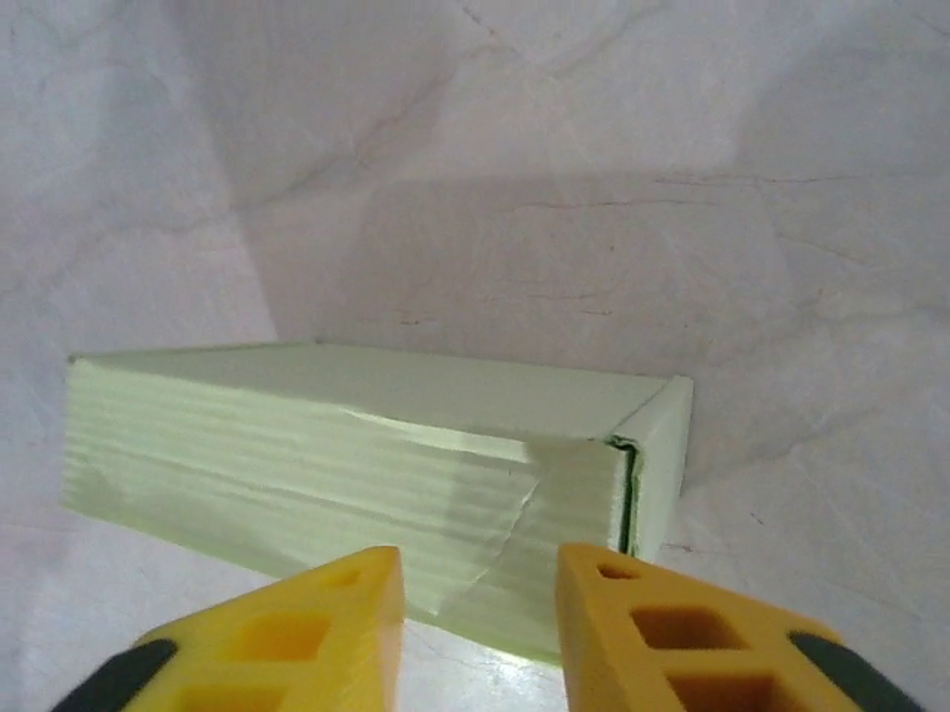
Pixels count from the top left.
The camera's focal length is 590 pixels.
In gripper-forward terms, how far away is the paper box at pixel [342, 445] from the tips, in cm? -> 3.0 cm
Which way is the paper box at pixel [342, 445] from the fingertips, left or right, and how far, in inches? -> left by 1.1 in
